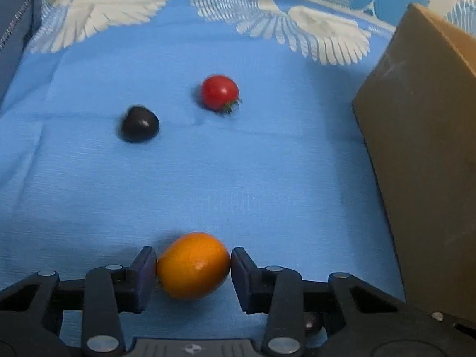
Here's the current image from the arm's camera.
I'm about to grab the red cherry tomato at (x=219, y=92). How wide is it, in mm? Something like 34 millimetres.
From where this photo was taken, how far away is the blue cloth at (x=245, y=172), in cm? The camera is 23.1 centimetres from the blue cloth at (x=245, y=172).
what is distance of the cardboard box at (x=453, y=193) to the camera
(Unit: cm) 15.8 centimetres.
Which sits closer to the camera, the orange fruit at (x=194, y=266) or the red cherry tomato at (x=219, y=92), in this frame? That would be the orange fruit.
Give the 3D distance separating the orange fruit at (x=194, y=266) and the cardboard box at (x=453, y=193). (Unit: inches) ~7.2 inches
